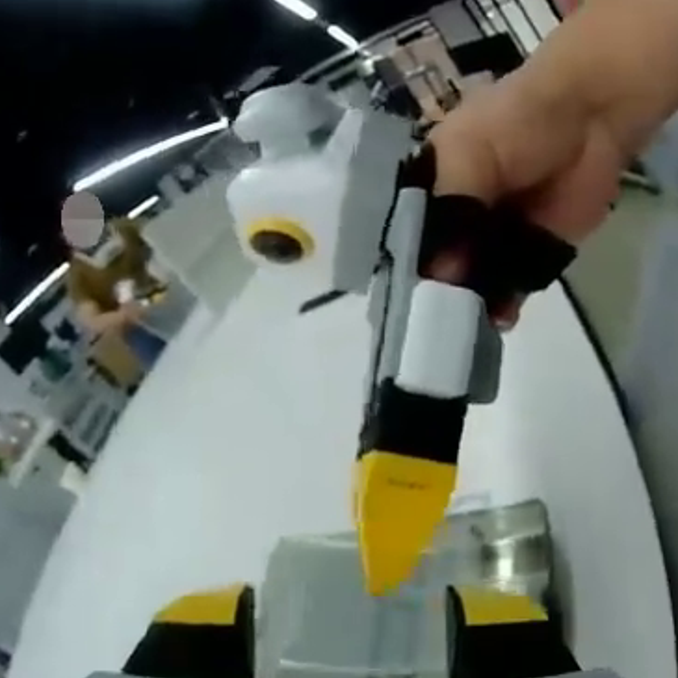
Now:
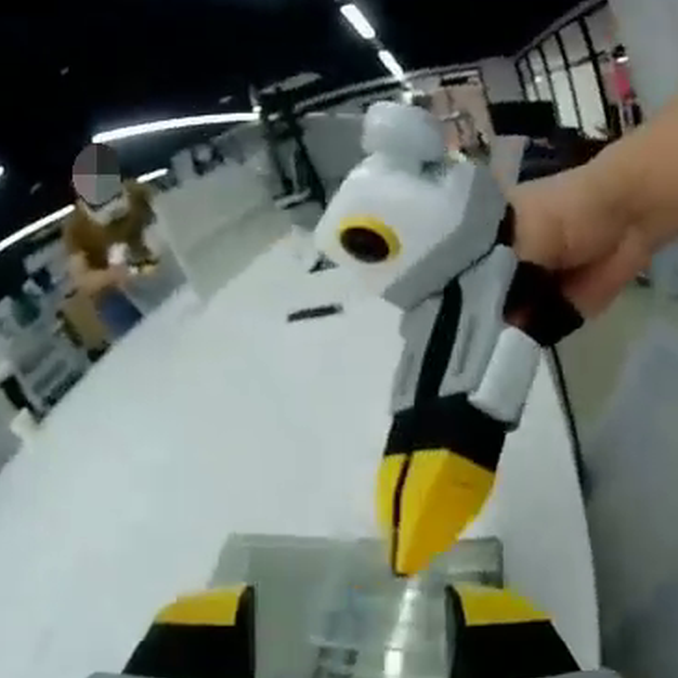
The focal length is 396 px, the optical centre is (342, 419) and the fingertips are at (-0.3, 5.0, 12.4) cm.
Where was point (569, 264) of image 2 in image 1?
[518, 185]
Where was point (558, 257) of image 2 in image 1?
[498, 181]
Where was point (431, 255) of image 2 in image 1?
[344, 234]
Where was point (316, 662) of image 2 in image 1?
[371, 660]
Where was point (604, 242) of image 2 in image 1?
[559, 148]
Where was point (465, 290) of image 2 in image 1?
[393, 255]
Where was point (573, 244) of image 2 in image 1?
[508, 161]
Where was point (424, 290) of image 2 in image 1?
[367, 268]
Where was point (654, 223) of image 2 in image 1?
[619, 114]
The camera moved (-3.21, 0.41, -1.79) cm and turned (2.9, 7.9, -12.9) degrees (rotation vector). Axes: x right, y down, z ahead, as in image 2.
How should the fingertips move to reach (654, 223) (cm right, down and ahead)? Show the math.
In image 1: (619, 114)
Lens distortion: too large to triangulate
Estimated depth ≈ 14.2 cm
Right of the camera ≈ 16.8 cm
Down from the camera ≈ -10.5 cm
From the fingertips = (right, down, depth) - fingertips = (16.8, -10.5, 14.2) - (-0.3, 5.0, 12.4) = (17.1, -15.5, 1.8) cm
Would the fingertips close on that exact spot? no
